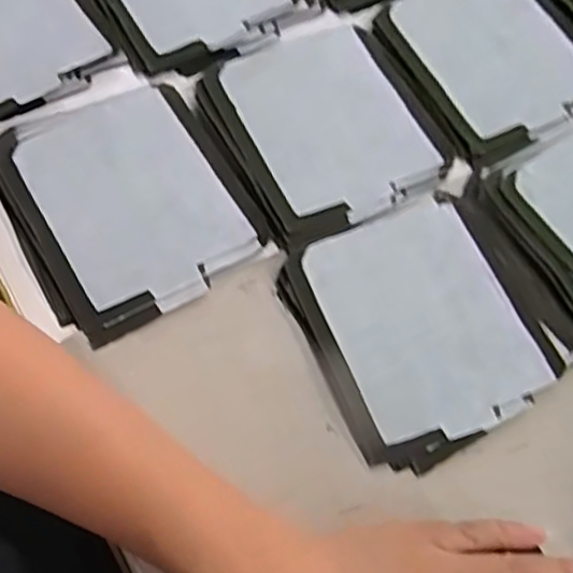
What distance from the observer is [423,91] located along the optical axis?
1.686ft

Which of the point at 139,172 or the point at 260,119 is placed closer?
the point at 139,172

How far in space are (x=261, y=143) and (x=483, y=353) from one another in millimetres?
190

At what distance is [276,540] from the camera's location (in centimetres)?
30.3

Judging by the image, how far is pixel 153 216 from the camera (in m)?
0.42

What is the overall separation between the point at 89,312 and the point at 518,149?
0.30m

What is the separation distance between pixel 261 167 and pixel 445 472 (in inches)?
8.53

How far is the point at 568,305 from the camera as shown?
45.2 centimetres

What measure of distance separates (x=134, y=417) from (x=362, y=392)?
145mm

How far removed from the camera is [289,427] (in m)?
0.39

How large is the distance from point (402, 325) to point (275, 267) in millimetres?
81

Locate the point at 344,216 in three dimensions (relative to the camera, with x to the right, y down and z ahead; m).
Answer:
(0.034, -0.041, 0.451)

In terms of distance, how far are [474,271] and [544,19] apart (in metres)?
0.22

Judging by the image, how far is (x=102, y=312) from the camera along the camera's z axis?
38.9cm

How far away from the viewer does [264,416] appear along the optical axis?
388 mm

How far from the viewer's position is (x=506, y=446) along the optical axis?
1.331 feet

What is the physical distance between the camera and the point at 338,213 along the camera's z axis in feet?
1.48

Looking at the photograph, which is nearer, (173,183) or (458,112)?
(173,183)

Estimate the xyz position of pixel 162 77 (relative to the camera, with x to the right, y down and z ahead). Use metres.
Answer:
(-0.085, -0.139, 0.488)

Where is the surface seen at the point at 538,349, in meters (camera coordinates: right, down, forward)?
(0.142, 0.038, 0.427)

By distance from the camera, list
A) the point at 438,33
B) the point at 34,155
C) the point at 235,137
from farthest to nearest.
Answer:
the point at 438,33
the point at 235,137
the point at 34,155

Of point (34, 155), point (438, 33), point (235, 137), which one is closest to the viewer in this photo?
point (34, 155)

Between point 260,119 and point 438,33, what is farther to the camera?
point 438,33
